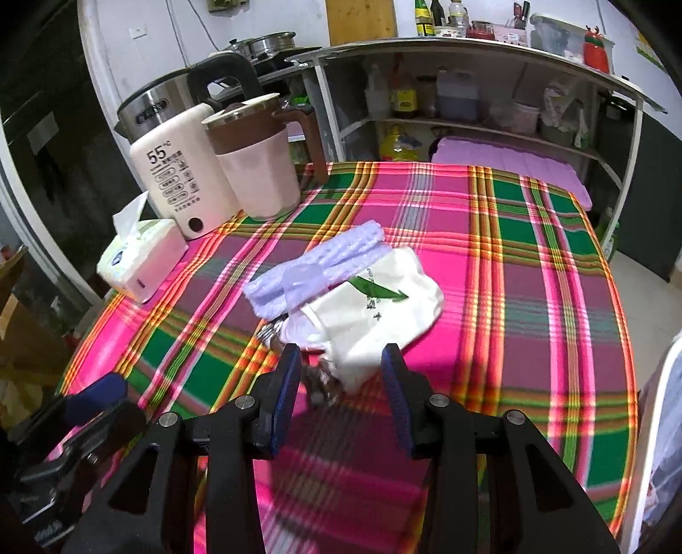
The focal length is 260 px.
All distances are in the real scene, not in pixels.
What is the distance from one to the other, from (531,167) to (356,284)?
2.828 feet

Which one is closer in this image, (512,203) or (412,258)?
(412,258)

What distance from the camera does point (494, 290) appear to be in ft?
0.539

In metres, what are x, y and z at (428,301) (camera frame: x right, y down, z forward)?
(0.051, 0.008, 0.144)

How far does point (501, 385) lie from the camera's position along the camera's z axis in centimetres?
12.3

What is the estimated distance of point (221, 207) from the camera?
299 millimetres

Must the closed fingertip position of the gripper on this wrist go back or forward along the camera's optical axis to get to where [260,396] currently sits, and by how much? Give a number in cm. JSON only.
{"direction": "back", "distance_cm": 4.6}

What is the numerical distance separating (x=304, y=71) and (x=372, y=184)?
65.4 centimetres

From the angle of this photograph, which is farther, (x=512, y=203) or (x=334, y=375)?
(x=512, y=203)

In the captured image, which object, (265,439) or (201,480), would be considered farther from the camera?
(201,480)

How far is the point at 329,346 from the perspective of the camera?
0.128 m

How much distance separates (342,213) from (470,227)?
0.129m

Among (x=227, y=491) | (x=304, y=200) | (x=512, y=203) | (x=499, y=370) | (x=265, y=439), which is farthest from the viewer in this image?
(x=304, y=200)

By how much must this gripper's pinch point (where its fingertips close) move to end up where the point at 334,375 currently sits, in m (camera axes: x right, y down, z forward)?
(-0.003, 0.009, 0.000)

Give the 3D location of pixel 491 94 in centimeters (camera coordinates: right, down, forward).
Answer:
(59.7, -75.1, 68.5)

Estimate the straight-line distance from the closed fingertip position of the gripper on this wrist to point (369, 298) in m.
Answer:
0.034

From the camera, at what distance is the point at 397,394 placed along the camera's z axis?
0.293 feet

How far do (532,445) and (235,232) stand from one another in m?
0.314

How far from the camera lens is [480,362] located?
136mm

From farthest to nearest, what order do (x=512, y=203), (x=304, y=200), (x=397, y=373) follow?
(x=304, y=200) > (x=512, y=203) > (x=397, y=373)

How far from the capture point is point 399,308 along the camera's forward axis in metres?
0.140

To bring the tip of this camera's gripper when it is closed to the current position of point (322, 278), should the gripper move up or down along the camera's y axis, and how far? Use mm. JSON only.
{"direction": "up", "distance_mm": 42}

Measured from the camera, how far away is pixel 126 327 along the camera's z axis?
222 mm

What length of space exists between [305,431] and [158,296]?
22.4 centimetres

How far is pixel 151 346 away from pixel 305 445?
0.175 meters

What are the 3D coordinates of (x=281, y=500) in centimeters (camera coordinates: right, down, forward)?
(-3.1, 11.7, 10.5)

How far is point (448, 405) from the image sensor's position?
7.4 cm
